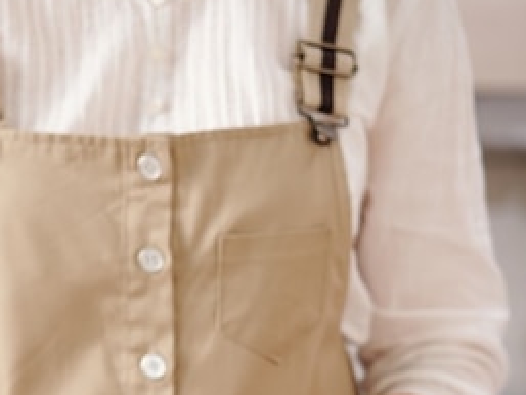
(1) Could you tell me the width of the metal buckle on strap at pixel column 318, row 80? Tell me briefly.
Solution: That'd be about 0.04 m.
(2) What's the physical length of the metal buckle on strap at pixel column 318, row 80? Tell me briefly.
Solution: Best guess, 0.07 m.
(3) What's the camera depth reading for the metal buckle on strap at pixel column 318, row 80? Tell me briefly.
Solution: Maybe 1.81 m.
